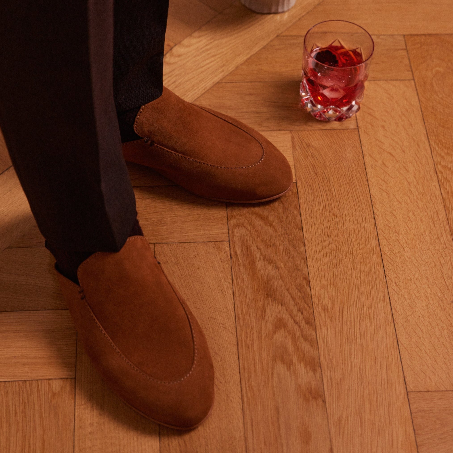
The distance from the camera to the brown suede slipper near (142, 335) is sixty-eight centimetres.
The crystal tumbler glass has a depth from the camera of seventy-eight centimetres.
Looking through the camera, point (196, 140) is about seventy-five centimetres away.
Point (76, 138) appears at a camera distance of fifty-six centimetres.
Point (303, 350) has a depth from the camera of seventy-one centimetres.
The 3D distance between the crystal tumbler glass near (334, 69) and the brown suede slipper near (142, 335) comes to thirty-four centimetres.
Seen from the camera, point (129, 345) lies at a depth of sixty-eight centimetres.
